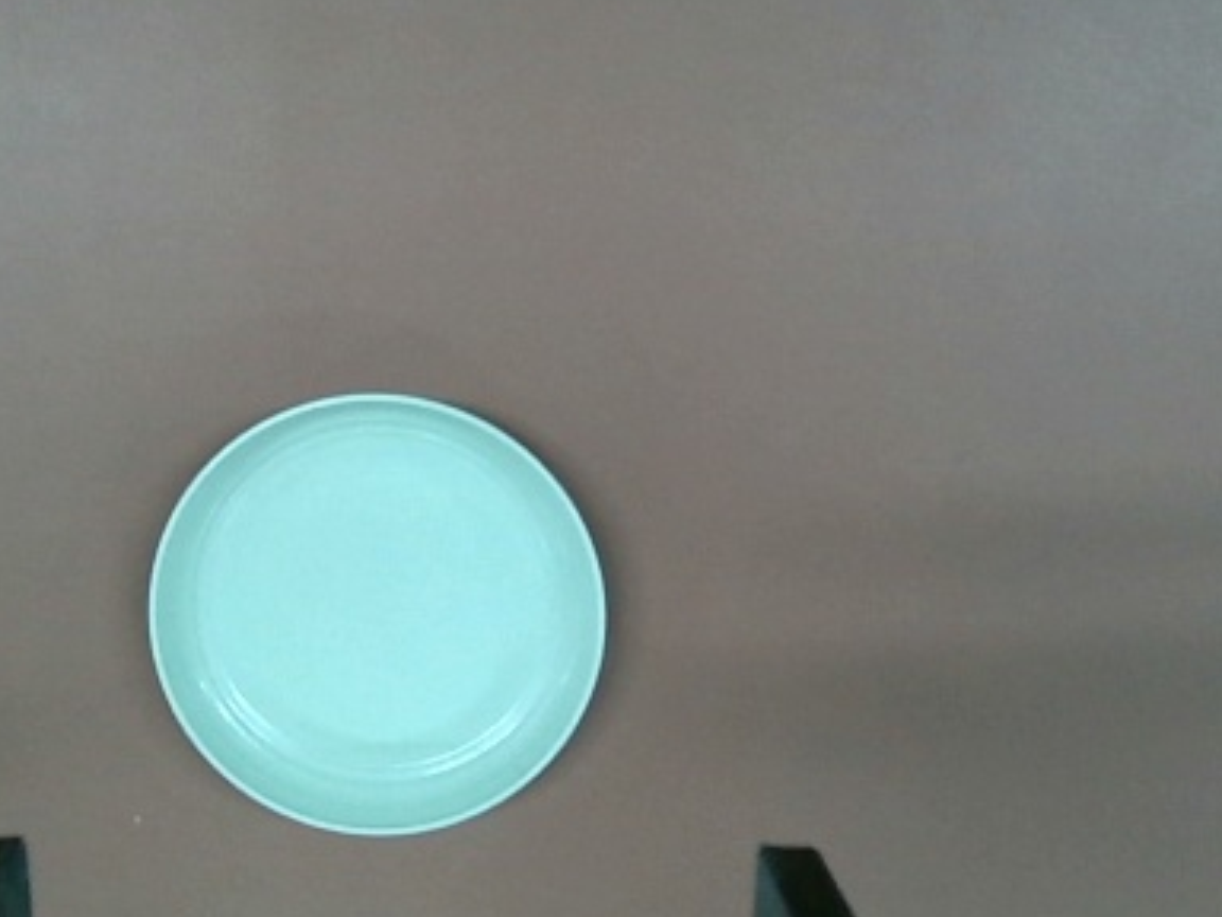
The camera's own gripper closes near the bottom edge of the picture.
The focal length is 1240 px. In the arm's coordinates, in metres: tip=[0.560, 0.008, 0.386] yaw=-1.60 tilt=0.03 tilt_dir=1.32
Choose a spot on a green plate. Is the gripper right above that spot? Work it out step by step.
Green plate: pixel (377, 616)
Spot straight below the gripper: (474, 466)
Offset right in the image ~ -0.045 m
Offset up in the image ~ -0.068 m
Image right, in the arm's axes = (cos(yaw), sin(yaw)) = (cos(-1.60), sin(-1.60)) = (-0.029, -1.000)
Image up, in the arm's axes = (-sin(yaw), cos(yaw)) = (1.000, -0.029)
Move = offset right * image right + offset up * image up = -0.045 * (-0.029, -1.000) + (-0.068) * (1.000, -0.029) = (-0.067, 0.047) m
New position = tip + move = (0.560, 0.008) + (-0.067, 0.047) = (0.493, 0.055) m
Length of the move = sqrt((-0.067)**2 + 0.047**2) = 0.082 m
Lined up (within 0.02 m)? 0.082 >= 0.02, so no
